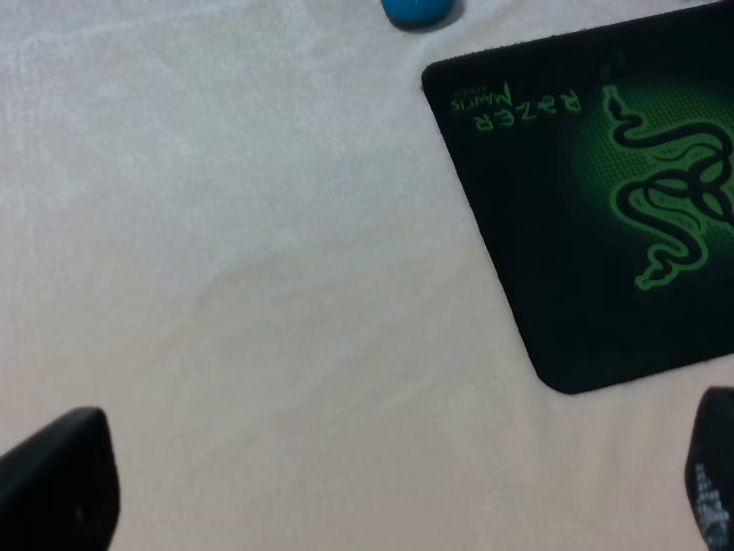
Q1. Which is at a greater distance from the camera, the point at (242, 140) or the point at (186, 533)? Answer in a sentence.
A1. Checking the point at (242, 140) against the point at (186, 533), the farther from the camera turns out to be the point at (242, 140).

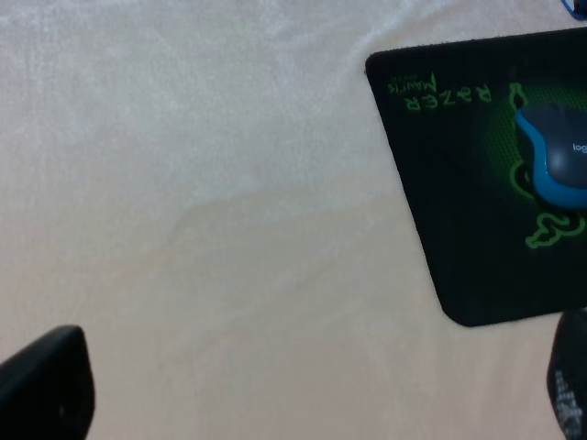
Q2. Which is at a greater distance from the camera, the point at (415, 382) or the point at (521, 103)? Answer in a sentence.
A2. Checking the point at (415, 382) against the point at (521, 103), the farther from the camera turns out to be the point at (521, 103).

